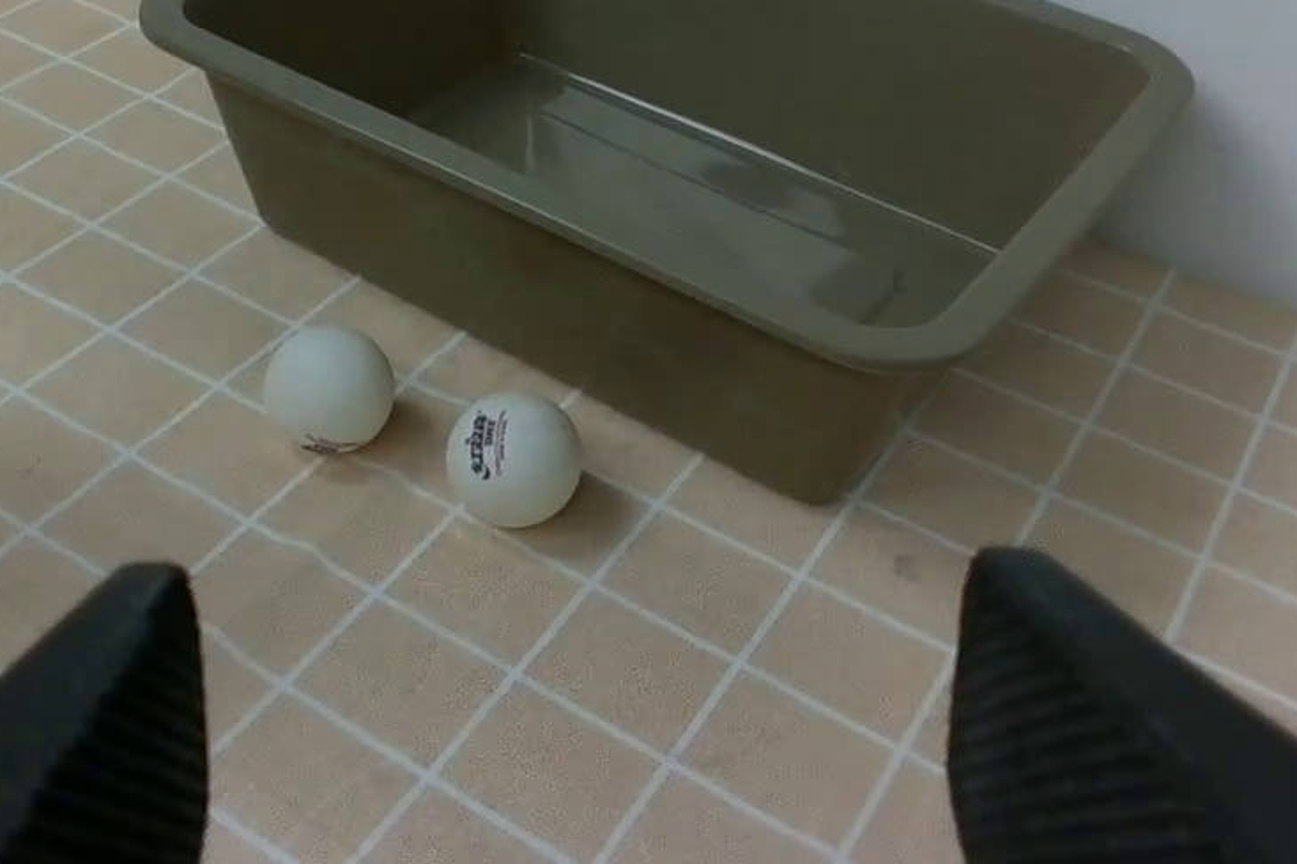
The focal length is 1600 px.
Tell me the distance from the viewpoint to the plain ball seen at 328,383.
Close to 0.480 m.
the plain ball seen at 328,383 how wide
I'd say 0.039 m.
